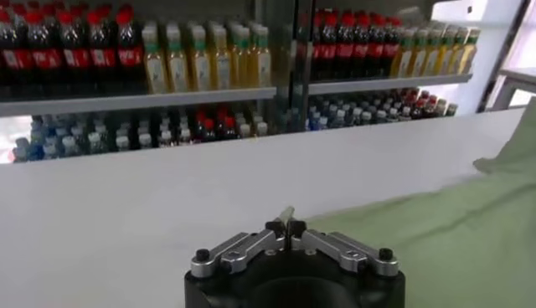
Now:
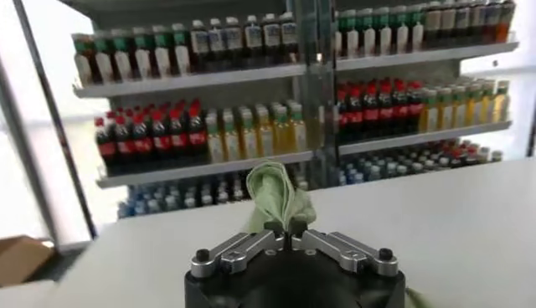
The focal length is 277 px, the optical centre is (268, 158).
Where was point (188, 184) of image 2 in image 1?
[118, 118]
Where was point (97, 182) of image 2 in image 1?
out of view
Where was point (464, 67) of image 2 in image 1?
[436, 11]
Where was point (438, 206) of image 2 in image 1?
[447, 161]
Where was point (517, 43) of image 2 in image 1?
out of view
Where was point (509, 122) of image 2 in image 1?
[470, 75]
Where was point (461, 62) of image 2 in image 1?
[435, 5]
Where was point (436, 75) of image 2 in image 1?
[407, 16]
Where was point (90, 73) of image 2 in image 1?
out of view
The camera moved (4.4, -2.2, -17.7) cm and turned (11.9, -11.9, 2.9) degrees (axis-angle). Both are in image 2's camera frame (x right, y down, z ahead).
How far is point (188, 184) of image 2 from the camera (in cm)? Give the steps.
In image 1: (118, 118)
Lens distortion: small
Corrected for the turn = (118, 118) rotated by (-11.9, 11.9, -2.9) degrees = (186, 182)
Shift in x = 186 - 188 = -2 px, too small to triangulate
Depth ≈ 133.7 cm
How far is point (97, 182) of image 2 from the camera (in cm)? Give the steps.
In image 1: out of view, so can't triangulate
Depth ≈ 110.3 cm
